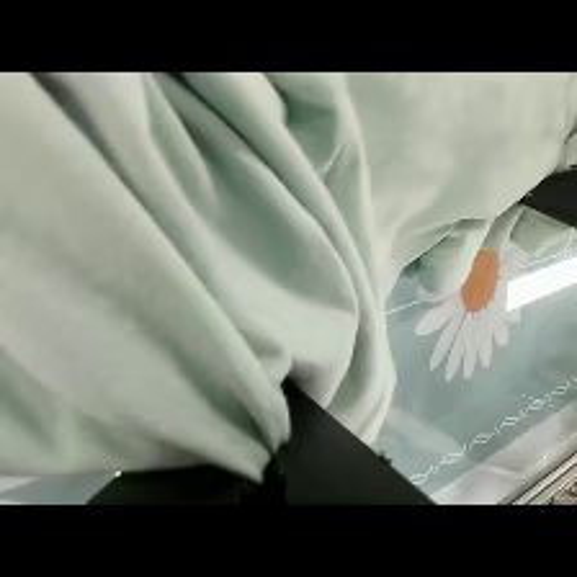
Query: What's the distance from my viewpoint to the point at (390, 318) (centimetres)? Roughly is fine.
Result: 31 cm
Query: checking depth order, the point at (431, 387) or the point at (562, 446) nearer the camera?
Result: the point at (431, 387)
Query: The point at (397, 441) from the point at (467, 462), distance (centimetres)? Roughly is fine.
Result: 8 cm
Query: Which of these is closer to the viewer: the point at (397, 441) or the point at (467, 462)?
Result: the point at (397, 441)
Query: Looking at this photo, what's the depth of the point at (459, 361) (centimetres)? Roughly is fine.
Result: 37 cm
